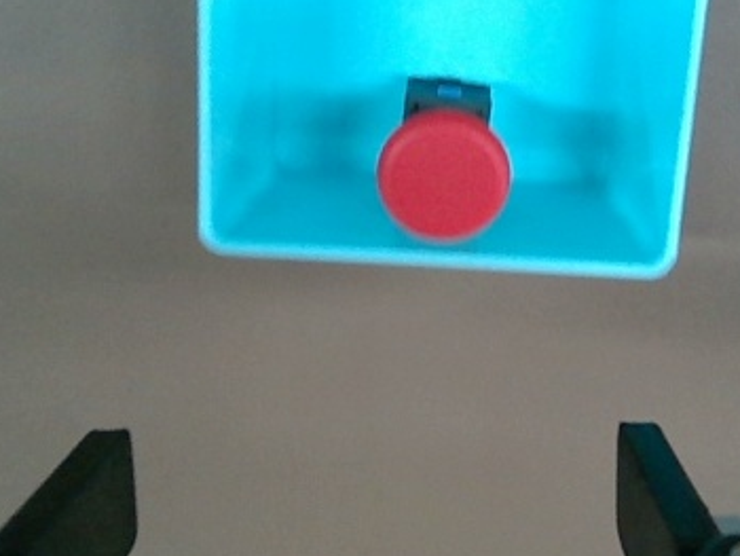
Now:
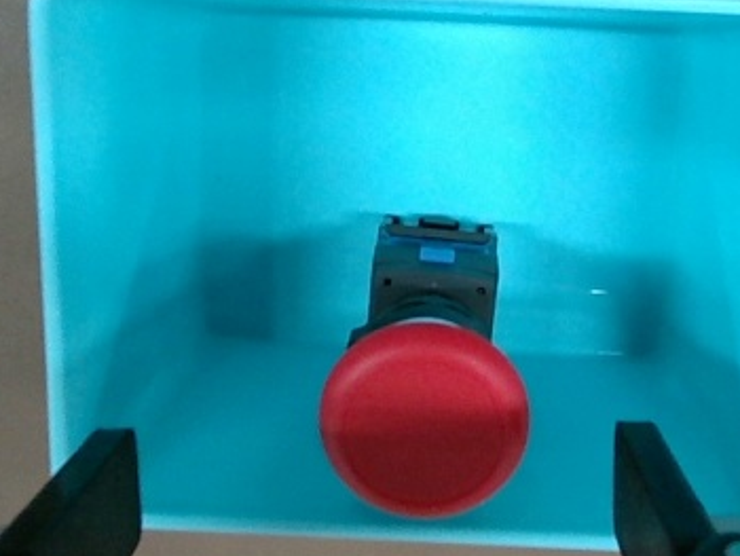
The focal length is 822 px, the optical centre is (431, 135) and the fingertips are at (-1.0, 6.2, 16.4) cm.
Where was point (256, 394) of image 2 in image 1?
[320, 196]
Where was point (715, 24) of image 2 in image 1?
out of view
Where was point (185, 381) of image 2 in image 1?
[272, 184]
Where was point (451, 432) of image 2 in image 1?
[459, 183]
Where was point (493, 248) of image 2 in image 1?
[488, 93]
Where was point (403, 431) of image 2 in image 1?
[429, 182]
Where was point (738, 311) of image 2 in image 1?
[651, 130]
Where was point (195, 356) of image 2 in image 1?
[277, 171]
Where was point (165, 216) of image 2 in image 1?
[262, 66]
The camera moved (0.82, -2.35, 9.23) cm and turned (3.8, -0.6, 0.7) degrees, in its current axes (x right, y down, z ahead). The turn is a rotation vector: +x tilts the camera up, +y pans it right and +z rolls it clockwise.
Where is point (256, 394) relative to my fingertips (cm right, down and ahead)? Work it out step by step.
Match in image 1: (320, 196)
Lens distortion: small
Without the rotation = (320, 196) rotated by (-3.8, 0.6, -0.7) degrees = (329, 252)
Parallax in y = 252 - 394 = -142 px
Pixels from centre = 252 - 135 = 117 px
Depth = (focal length × move down - pixels from centre × move ahead) / parallax = (822 × (-2.35) - 117 × 9.23) / (-142) = (-1931.7 - 1079.91) / (-142) = -3011.61 / (-142) = 21.2 cm
Right of the camera = (x - centre x) × depth / focal length = (256 - 431) × 21.2 / 822 = -4.5 cm
Down from the camera = (y - centre y) × depth / focal length = (394 - 135) × 21.2 / 822 = 6.7 cm
Offset = (right, down, depth) - fingertips = (-4.5, 6.7, 21.2) - (-1.0, 6.2, 16.4) = (-3.5, 0.5, 4.8) cm
Between the fingers? no
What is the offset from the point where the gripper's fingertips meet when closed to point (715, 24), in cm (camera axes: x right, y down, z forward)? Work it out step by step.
Match in image 1: out of view, so can't triangulate
Depth ≈ 18.2 cm
Right of the camera = (x - centre x) × depth / focal length = (715 - 431) × 18.2 / 822 = 6.3 cm
Down from the camera = (y - centre y) × depth / focal length = (24 - 135) × 18.2 / 822 = -2.5 cm
Offset = (right, down, depth) - fingertips = (6.3, -2.5, 18.2) - (-1.0, 6.2, 16.4) = (7.3, -8.7, 1.8) cm
Between the fingers? no
